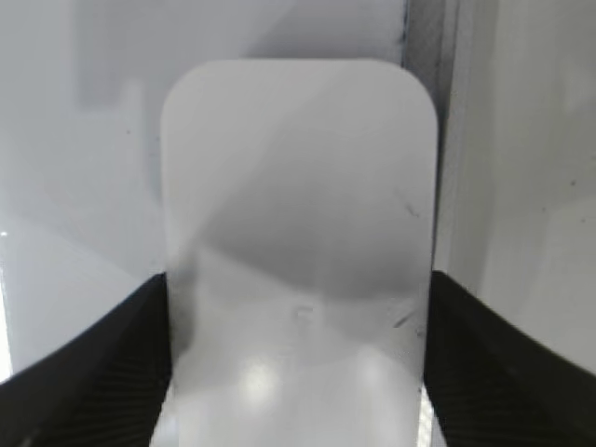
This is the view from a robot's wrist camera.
The up/down offset of the eraser at (299,251) from the tool axis, in the gripper's own frame, is 0.8in up.
The depth of the eraser at (299,251) is 4.0in.
